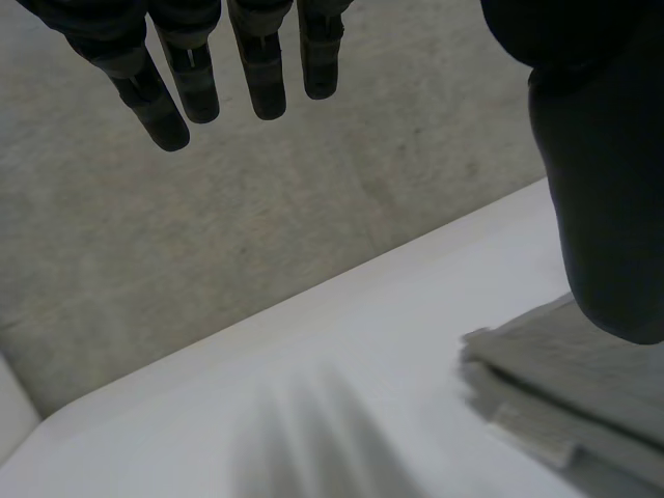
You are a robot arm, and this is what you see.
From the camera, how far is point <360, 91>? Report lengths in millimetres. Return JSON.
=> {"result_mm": 657}
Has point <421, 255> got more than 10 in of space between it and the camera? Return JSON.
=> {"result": true}
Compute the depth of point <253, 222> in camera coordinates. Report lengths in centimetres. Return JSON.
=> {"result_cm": 63}
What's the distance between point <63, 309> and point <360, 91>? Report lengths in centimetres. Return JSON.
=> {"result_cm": 55}
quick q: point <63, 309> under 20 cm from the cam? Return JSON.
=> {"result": false}
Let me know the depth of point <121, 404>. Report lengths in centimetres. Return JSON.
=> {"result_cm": 51}
